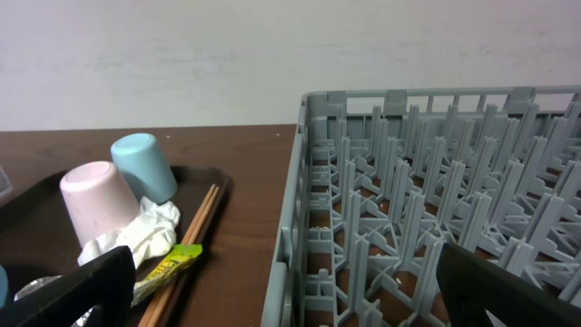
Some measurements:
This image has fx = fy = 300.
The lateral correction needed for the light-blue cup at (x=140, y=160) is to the left.
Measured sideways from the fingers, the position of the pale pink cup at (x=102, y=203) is 20 cm to the left.
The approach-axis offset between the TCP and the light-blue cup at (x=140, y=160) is 26 cm.
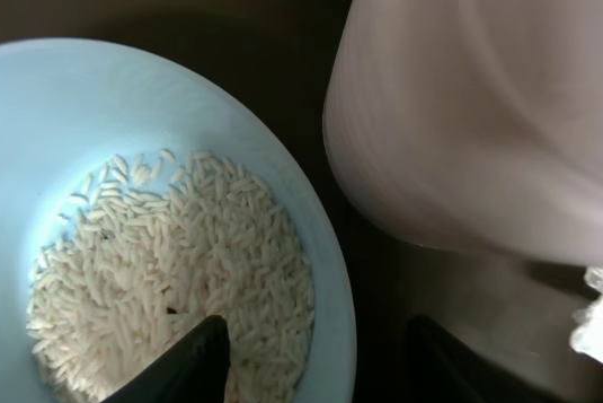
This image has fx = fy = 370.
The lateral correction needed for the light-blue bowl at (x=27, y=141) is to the left.
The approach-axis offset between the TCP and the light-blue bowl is 2 cm.
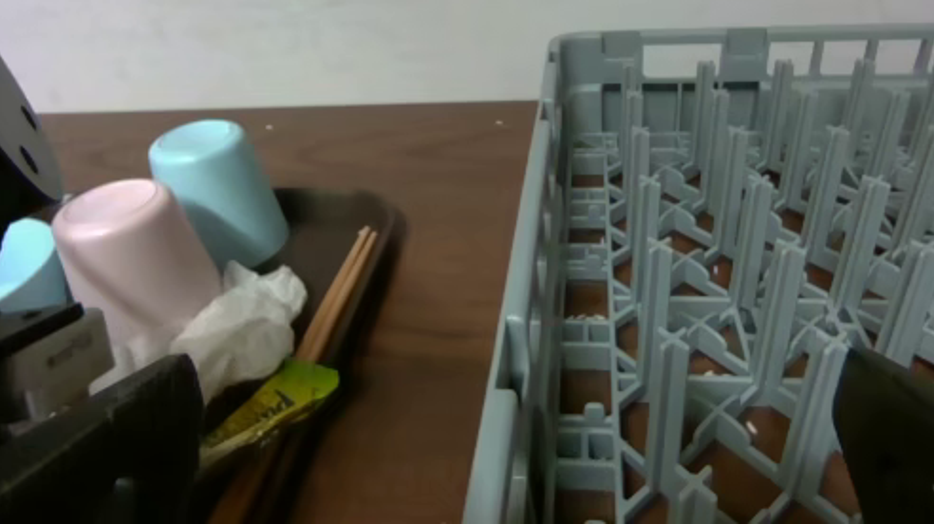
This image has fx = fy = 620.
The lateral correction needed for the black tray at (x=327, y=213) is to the left.
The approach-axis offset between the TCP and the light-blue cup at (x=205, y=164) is 26 cm.
